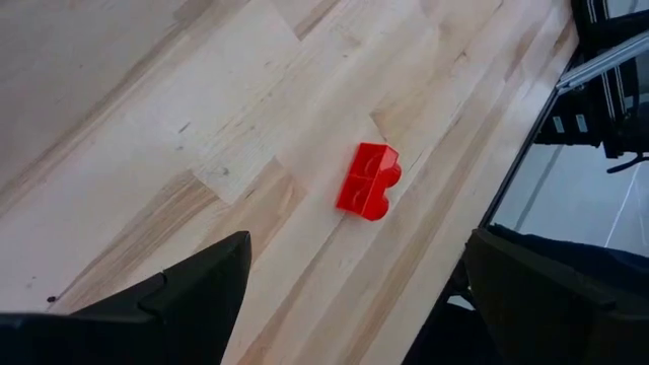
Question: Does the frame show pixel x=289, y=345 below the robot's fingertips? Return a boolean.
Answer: True

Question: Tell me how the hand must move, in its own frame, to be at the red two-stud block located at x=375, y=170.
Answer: Right by 2.9 centimetres, down by 2.6 centimetres, forward by 16.5 centimetres

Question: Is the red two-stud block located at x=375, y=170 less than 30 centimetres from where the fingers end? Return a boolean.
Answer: True

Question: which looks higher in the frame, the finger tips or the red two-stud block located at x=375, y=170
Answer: The red two-stud block located at x=375, y=170

